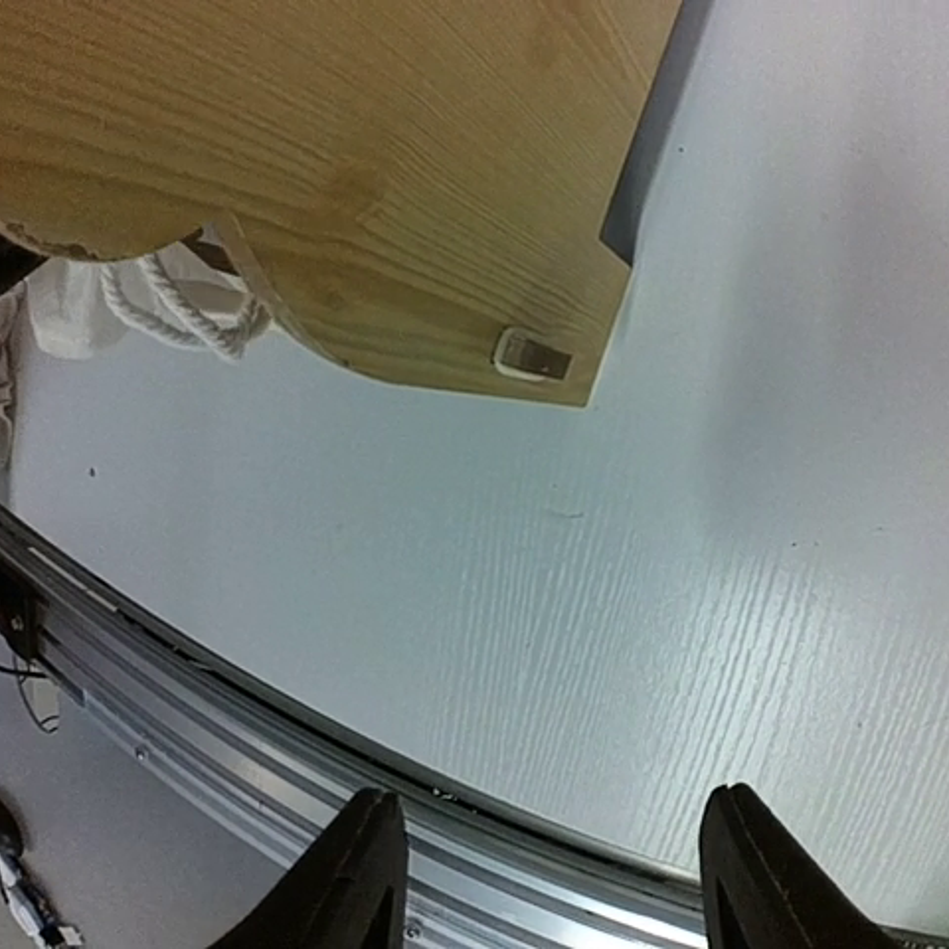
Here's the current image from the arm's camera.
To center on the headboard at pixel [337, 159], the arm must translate left.
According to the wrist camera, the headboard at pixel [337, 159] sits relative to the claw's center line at 9 centimeters up.
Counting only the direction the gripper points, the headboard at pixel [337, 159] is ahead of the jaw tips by 7 centimeters.
